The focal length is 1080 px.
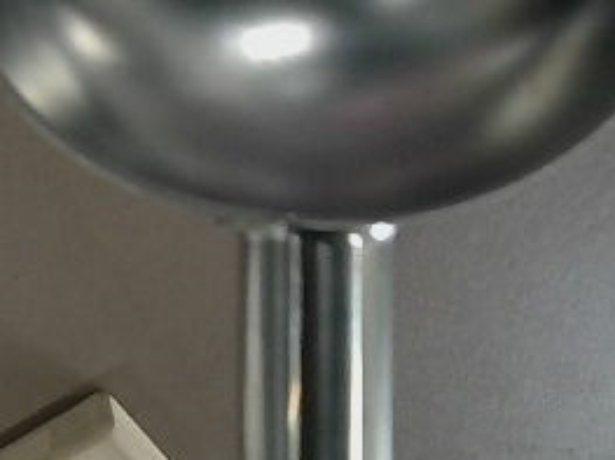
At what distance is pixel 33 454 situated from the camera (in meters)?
0.323

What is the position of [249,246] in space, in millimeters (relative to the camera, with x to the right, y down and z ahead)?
(-6, 2, 112)

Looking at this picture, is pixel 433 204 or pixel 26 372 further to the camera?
pixel 26 372

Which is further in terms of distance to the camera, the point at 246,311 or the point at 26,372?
the point at 26,372

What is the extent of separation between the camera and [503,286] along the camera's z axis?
1.166ft

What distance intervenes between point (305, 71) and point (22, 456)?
240 mm

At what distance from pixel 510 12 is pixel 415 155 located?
0.021 m

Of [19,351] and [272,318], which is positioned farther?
[19,351]

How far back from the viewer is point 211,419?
0.350 meters

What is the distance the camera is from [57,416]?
327mm

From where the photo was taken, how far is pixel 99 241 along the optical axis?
298mm

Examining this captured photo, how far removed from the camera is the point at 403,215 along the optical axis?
117mm

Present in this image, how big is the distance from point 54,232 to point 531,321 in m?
0.164

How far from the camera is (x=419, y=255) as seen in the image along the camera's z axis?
1.105 feet

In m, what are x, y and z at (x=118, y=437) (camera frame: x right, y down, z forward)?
(-0.056, 0.062, 0.322)

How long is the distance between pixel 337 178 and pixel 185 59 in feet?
0.069

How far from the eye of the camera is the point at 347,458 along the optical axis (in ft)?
0.355

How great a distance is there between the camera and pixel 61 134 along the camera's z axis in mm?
121

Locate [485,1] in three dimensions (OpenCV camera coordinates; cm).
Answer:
(2.0, -2.6, 12.2)

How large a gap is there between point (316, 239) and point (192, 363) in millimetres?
232
